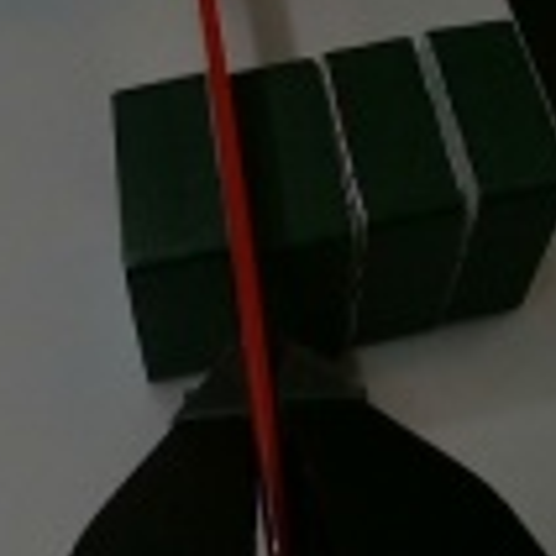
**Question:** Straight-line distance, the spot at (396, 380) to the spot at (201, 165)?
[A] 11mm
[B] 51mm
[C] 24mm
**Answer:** [B] 51mm

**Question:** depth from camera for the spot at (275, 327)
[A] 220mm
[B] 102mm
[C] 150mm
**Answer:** [C] 150mm

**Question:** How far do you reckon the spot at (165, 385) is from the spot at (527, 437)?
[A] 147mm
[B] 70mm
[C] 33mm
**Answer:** [B] 70mm

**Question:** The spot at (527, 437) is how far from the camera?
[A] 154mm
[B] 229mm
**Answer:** [A] 154mm

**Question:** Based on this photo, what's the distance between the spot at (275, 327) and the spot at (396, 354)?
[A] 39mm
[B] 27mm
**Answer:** [B] 27mm

